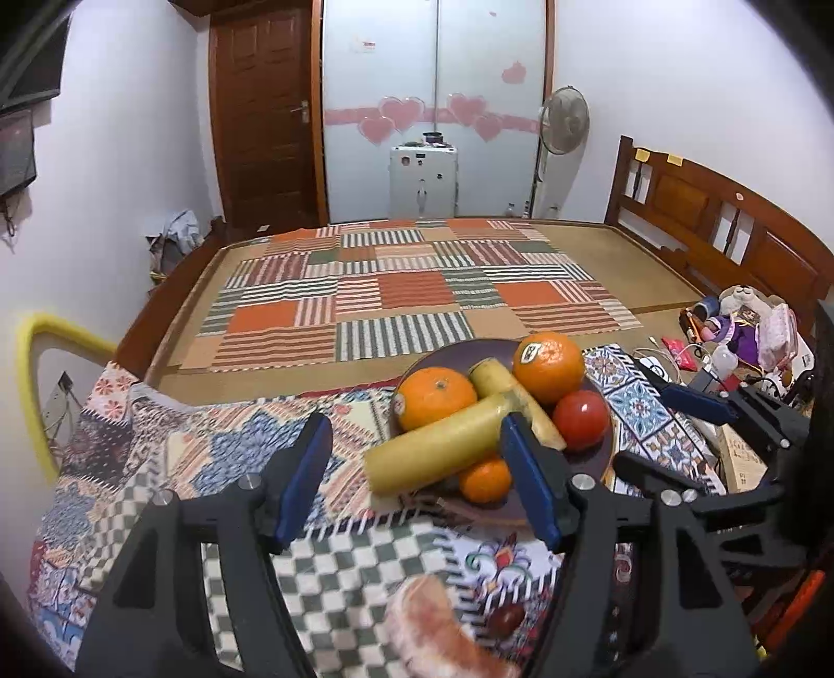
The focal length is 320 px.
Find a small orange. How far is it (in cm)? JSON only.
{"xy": [430, 394], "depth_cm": 22.9}
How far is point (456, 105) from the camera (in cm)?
162.0
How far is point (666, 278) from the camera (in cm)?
99.7
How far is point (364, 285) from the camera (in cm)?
83.4
